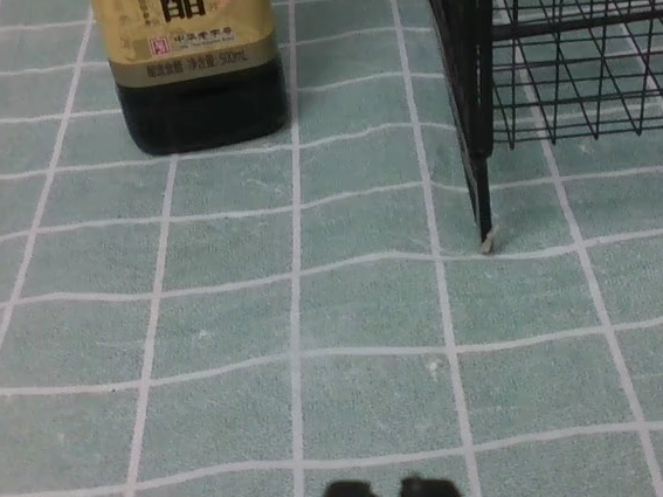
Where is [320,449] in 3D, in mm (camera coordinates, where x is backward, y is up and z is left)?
(-285, -55, 3)

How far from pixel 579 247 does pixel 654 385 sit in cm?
6.1

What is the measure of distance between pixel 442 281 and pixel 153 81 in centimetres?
13.4

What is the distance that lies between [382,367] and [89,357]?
0.300ft

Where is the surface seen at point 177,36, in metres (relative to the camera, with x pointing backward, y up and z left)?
(-0.378, 0.074, 0.054)

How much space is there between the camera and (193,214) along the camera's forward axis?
0.38 m

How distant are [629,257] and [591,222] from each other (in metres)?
0.02

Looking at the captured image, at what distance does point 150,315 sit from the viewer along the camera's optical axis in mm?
338

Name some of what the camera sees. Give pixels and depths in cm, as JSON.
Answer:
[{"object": "tall bottle", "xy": [180, 1], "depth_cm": 36.9}]

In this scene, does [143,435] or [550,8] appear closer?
[143,435]

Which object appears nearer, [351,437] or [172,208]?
[351,437]

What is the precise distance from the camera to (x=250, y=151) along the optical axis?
40.3 cm

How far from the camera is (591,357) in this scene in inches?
11.77

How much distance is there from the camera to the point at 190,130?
0.40 metres

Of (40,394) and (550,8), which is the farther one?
(550,8)

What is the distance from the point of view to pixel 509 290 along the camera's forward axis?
324 mm

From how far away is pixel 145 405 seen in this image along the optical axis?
0.31 metres

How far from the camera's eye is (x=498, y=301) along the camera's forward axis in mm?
321
